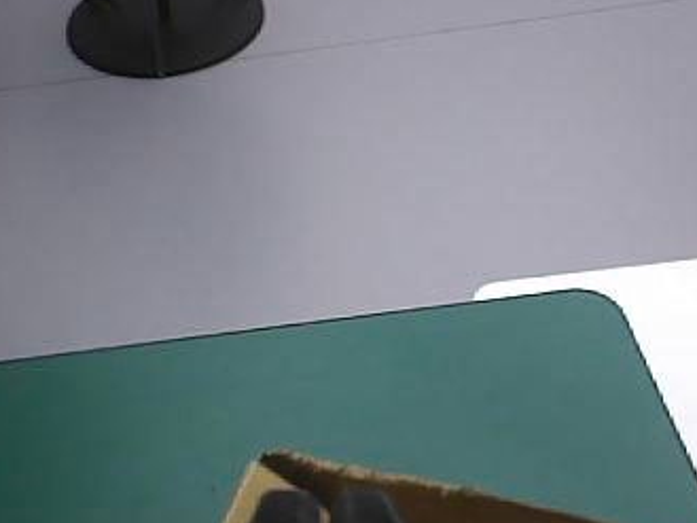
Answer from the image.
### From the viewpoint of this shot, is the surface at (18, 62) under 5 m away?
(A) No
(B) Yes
B

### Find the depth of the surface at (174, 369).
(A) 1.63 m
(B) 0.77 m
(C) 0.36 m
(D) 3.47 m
B

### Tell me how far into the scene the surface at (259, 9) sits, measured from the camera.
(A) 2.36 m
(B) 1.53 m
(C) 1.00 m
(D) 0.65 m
A

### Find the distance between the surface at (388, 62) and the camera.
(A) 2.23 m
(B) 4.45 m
A

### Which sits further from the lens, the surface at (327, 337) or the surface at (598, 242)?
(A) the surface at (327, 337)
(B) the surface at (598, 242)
B

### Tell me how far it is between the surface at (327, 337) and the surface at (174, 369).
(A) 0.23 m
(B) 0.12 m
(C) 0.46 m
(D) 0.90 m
B

